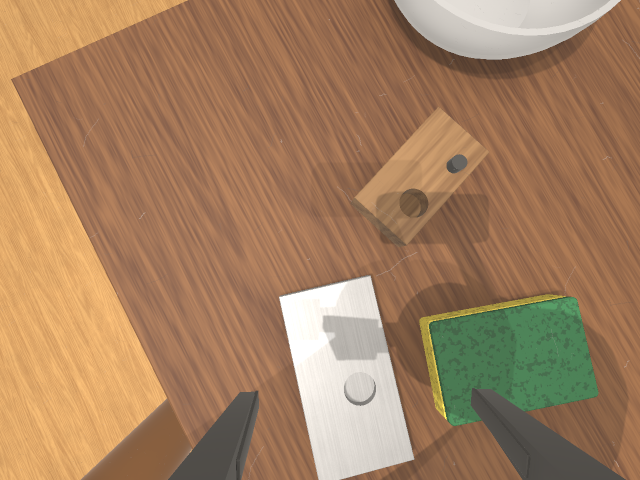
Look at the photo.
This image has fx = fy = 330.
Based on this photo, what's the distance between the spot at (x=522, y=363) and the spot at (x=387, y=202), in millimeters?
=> 138 millimeters.
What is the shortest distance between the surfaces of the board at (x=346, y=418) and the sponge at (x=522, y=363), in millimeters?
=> 25 millimeters.
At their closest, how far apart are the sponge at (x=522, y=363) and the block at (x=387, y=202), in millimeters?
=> 54 millimeters.
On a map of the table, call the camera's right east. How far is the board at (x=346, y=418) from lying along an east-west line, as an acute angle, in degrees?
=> 77 deg.
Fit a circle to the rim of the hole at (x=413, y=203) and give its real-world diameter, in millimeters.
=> 20 millimeters.
